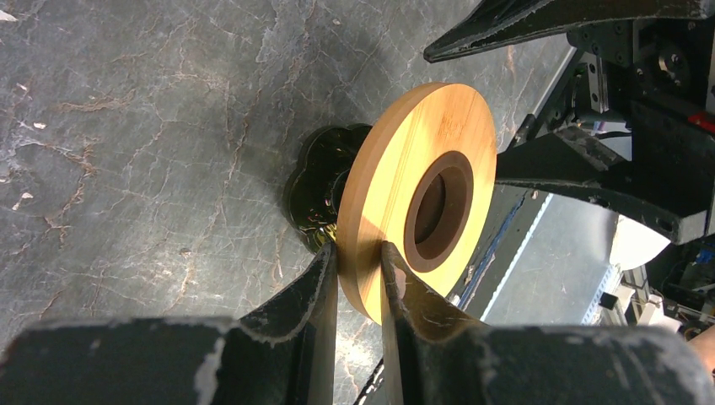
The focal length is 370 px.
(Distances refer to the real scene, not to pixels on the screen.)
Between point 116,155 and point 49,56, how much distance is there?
0.047 metres

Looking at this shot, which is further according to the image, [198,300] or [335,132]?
[335,132]

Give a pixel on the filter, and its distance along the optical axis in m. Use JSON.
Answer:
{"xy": [462, 194], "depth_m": 0.192}

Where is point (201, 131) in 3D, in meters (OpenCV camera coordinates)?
(-0.088, -0.039, 0.197)

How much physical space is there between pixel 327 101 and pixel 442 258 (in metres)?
0.126

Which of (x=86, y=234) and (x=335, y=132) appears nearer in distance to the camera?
(x=86, y=234)

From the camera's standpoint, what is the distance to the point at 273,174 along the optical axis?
22.9cm

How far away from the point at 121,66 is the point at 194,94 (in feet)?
0.109

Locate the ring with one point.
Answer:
[396,176]

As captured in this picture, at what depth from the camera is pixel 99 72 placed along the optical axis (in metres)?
0.164

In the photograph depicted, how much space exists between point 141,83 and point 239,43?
0.179 feet

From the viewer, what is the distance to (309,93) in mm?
231

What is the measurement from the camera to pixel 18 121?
152 millimetres

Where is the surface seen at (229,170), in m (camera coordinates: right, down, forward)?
(-0.077, -0.019, 0.211)

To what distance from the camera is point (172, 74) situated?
182mm

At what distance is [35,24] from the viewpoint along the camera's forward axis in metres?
0.149

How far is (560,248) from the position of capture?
530 mm

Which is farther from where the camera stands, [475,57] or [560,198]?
[560,198]

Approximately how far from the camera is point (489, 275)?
41.9 centimetres
